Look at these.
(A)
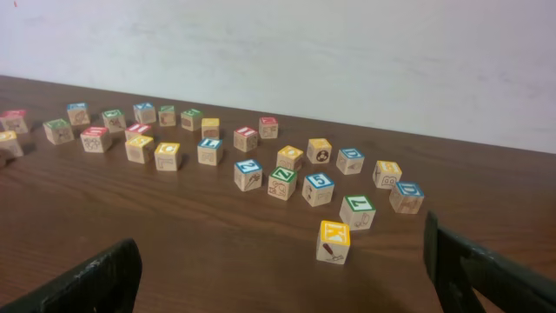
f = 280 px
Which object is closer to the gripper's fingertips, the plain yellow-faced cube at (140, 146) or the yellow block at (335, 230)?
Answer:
yellow block
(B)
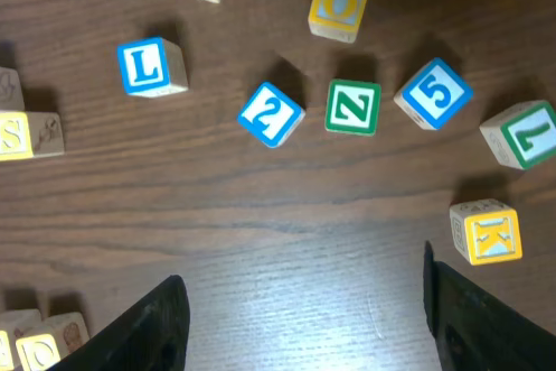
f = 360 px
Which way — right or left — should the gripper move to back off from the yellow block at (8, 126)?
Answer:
right
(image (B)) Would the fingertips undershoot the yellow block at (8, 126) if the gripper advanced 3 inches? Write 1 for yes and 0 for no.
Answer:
1
